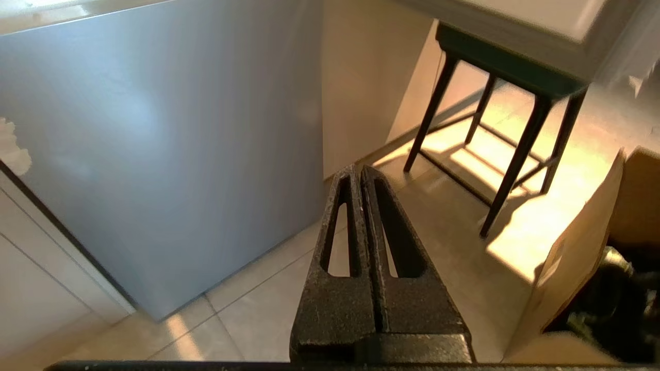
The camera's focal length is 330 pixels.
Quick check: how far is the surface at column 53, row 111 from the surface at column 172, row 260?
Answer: ~0.443 m
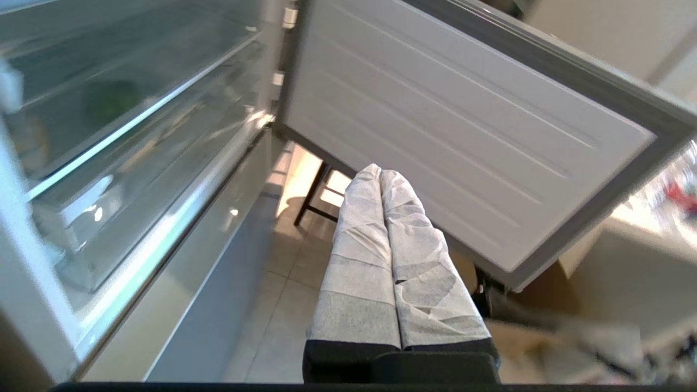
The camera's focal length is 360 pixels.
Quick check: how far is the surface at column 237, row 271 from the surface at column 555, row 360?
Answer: ~1.339 m
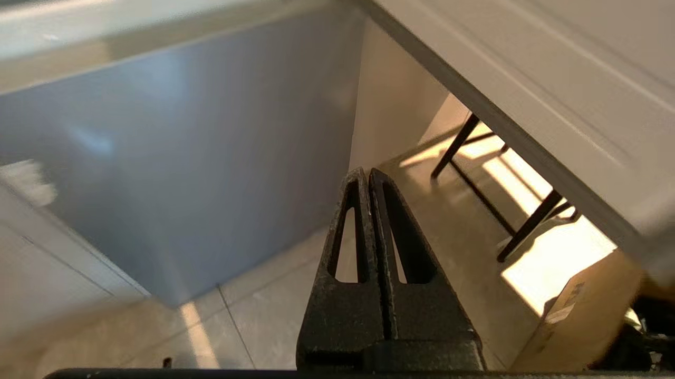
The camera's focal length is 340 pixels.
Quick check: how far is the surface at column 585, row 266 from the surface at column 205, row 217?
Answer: ~1.234 m
